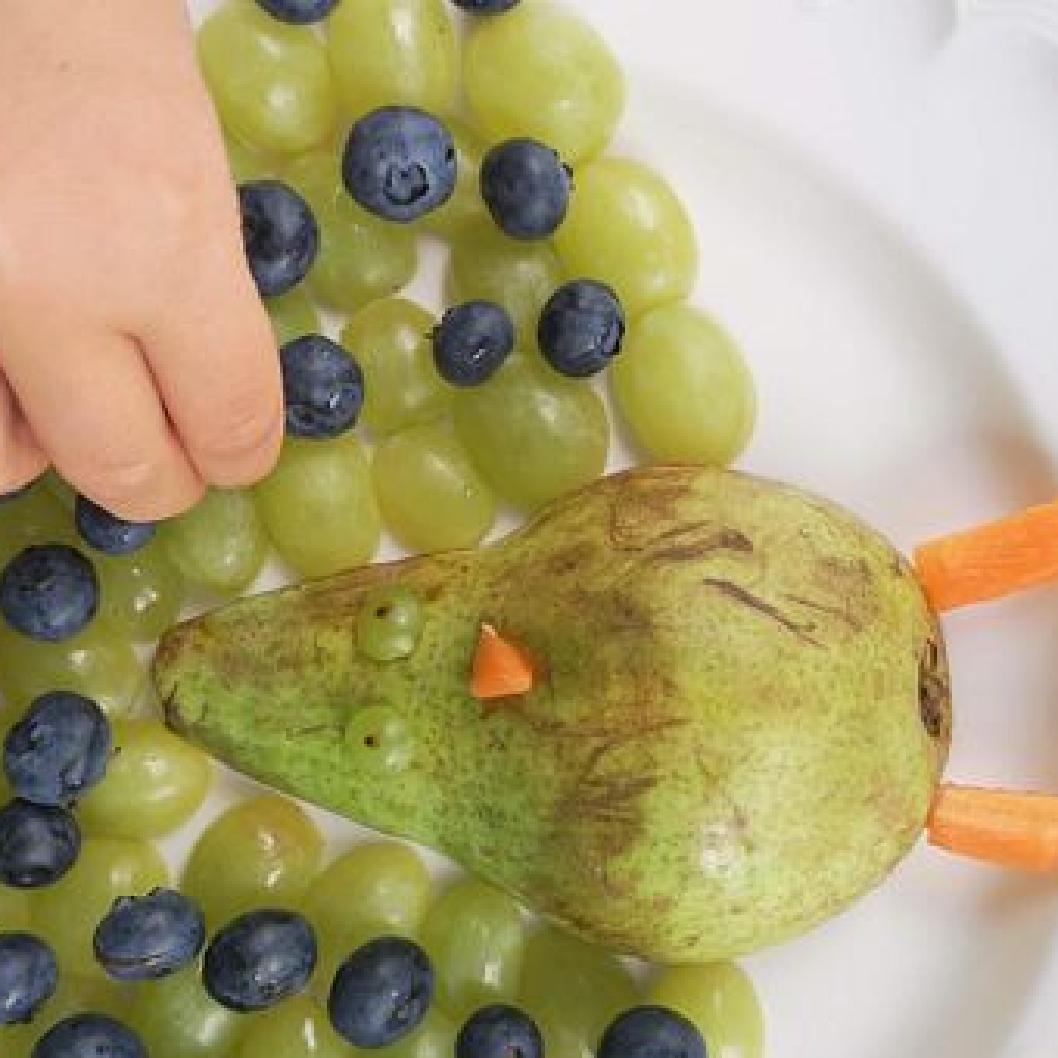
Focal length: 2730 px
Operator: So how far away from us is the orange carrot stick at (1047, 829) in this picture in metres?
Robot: 0.386 m
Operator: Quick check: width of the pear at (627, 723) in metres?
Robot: 0.063 m
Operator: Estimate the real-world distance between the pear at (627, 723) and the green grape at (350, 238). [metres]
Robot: 0.081 m
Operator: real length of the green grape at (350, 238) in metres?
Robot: 0.023 m
